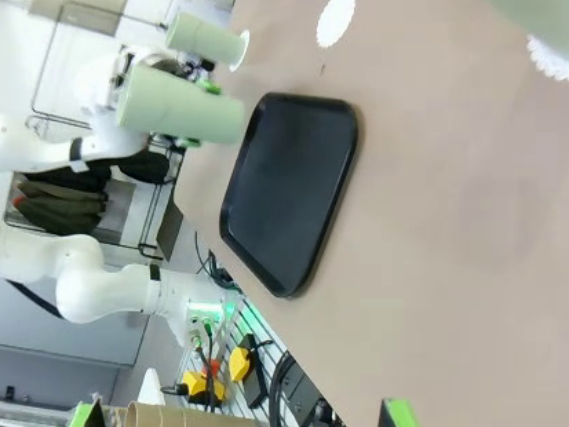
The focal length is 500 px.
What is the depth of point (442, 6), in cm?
44.0
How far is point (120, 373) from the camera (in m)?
5.285
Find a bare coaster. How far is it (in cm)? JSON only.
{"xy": [336, 19], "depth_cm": 64.3}
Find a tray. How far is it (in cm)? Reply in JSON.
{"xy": [291, 190], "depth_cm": 68.3}
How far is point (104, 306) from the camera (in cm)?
108.2
